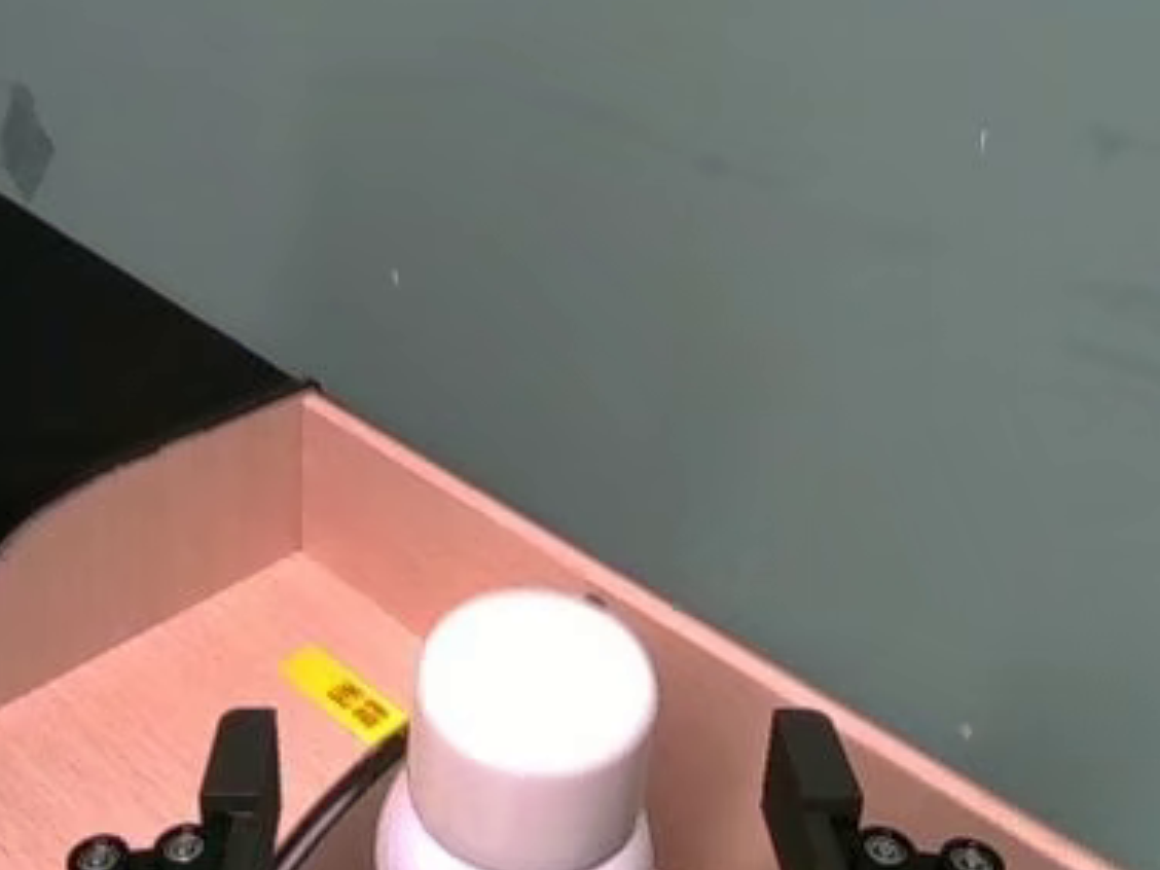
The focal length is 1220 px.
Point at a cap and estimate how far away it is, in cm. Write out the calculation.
Location: (532, 689)
Edges: (415, 719), (647, 749)
Size in pixels = sqrt((647 - 415)**2 + (749 - 719)**2) = 234 px
Actual size ~ 3.3 cm
Depth = focal length * actual size / size in pixels = 1220 * 3.3 / 234 = 17.2 cm
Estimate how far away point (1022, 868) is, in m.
0.222
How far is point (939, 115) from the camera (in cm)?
35.5
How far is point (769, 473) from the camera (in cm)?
44.0
